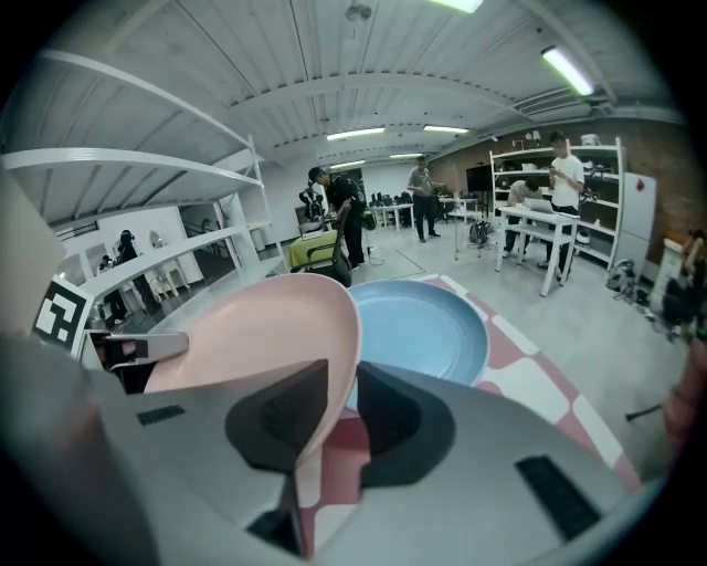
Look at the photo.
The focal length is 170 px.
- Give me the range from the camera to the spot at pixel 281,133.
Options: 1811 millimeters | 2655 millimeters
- 2655 millimeters
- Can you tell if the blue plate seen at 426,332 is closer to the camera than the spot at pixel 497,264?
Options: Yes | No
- Yes
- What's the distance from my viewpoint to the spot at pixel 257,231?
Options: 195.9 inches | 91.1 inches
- 195.9 inches
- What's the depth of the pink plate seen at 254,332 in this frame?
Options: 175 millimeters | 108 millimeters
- 175 millimeters
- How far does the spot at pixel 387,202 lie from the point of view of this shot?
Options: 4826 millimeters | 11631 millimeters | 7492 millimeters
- 4826 millimeters
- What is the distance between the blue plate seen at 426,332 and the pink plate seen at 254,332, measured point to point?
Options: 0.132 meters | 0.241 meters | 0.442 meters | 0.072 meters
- 0.241 meters
